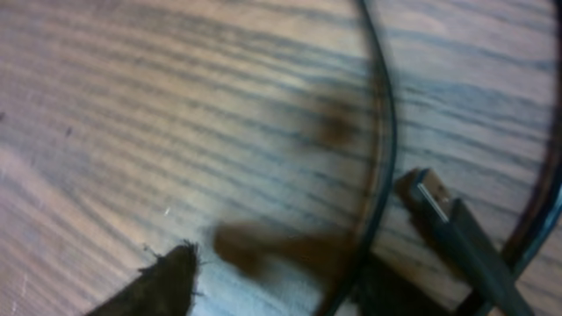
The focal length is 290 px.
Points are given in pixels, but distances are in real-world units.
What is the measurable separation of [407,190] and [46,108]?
151 millimetres

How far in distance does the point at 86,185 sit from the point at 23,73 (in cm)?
5.8

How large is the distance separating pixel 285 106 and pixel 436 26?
5.6cm

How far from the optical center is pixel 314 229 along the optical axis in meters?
0.102

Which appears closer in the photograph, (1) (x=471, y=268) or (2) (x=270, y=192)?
(1) (x=471, y=268)

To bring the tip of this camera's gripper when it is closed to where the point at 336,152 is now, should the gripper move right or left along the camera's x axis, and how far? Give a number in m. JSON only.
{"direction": "right", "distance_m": 0.020}

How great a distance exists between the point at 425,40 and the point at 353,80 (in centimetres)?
2.6

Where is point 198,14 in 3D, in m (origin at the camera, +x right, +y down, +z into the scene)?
(-0.030, -0.054, 0.108)

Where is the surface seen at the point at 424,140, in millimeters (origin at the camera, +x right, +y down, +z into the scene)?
(48, -5, 94)

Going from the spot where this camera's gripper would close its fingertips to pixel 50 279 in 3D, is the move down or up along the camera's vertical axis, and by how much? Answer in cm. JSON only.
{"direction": "down", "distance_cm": 2.0}

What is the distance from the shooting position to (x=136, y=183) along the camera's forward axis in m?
0.115

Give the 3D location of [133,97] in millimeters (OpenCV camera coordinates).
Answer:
(-59, -24, 114)

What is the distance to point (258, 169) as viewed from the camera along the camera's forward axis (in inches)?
4.13

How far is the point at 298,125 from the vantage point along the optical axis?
102mm

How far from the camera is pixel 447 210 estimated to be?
0.083 m

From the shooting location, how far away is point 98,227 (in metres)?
0.120

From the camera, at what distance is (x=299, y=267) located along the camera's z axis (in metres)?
0.103

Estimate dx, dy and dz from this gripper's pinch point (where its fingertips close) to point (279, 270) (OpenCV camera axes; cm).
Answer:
(0.1, 0.7, 1.0)

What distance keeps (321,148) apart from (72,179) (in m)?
0.107

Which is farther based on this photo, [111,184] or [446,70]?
[111,184]

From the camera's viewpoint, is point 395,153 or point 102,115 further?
point 102,115

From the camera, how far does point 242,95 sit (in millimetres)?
105

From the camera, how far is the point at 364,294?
8.6cm

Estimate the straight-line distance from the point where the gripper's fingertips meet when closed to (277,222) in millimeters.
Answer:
14

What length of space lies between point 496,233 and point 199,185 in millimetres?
103
